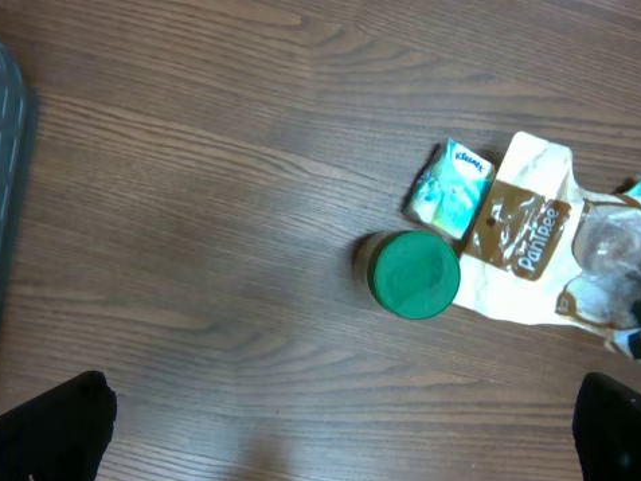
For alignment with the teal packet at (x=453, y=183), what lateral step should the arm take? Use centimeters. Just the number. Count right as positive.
11.0
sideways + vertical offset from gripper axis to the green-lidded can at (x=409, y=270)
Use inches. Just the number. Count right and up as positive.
[2.4, -3.3]
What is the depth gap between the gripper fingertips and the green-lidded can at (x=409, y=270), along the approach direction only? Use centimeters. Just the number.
20.4
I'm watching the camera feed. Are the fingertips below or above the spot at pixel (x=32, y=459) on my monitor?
above
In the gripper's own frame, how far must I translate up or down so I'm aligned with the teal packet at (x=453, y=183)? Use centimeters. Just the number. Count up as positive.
-4.7
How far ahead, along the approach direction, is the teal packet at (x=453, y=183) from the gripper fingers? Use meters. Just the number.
0.288
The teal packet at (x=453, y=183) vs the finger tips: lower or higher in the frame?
higher
